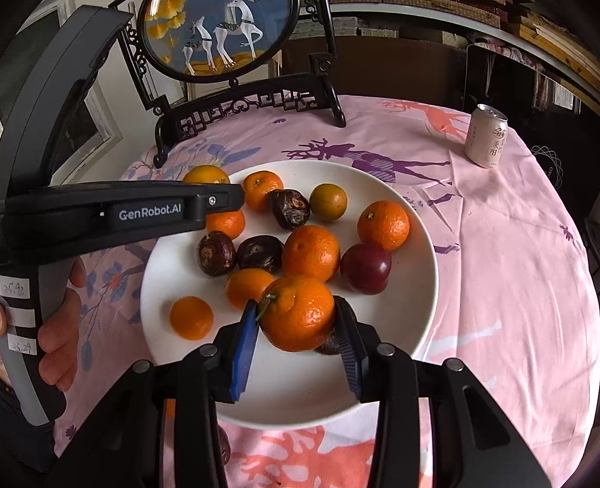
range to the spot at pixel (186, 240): 0.23 meters
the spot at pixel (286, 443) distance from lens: 0.12 meters
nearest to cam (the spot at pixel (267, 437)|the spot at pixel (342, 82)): the spot at pixel (267, 437)
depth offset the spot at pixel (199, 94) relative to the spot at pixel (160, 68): 0.82 meters
